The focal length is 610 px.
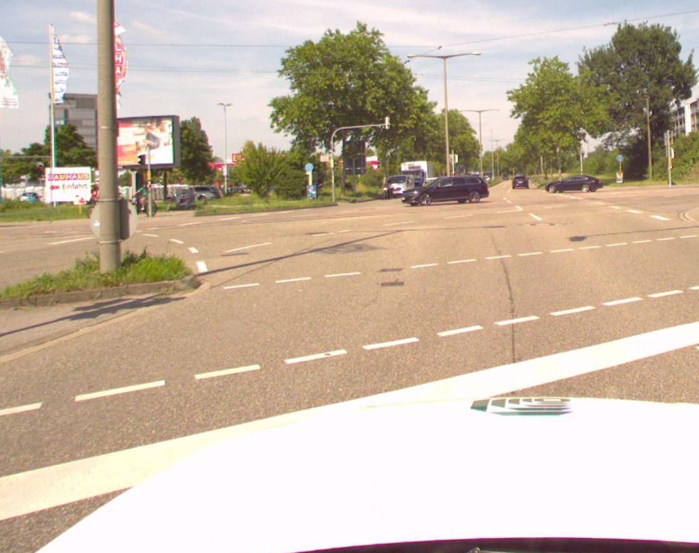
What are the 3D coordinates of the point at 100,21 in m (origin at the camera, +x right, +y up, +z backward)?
(-3.15, 3.33, -8.67)

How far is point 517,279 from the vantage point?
828 cm

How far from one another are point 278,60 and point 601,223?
36.4 meters

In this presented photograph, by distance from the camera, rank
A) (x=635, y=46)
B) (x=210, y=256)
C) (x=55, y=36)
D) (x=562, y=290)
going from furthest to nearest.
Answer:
(x=635, y=46), (x=55, y=36), (x=210, y=256), (x=562, y=290)

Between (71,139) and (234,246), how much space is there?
58.4 m

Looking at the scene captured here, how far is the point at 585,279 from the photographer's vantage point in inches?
309

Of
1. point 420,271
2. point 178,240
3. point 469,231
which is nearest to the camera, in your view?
point 420,271

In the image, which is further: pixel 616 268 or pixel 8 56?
pixel 8 56

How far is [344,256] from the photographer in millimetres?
11824

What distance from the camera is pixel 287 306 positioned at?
7.61 meters

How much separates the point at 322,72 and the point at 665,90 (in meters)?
34.3

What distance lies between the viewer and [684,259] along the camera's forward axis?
29.2 ft

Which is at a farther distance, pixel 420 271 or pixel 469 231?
pixel 469 231

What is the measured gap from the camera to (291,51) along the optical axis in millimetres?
47465

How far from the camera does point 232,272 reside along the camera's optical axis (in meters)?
10.6

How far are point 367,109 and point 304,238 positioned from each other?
32936 mm

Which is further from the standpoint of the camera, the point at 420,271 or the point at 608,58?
the point at 608,58

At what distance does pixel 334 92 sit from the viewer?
4645cm

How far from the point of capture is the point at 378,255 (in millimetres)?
11857

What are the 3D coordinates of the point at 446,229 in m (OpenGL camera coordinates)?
(2.54, 1.13, -15.83)

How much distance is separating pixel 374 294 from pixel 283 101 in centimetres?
4178

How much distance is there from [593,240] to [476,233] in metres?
3.21

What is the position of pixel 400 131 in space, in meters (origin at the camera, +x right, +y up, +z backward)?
(5.02, 14.05, -60.55)
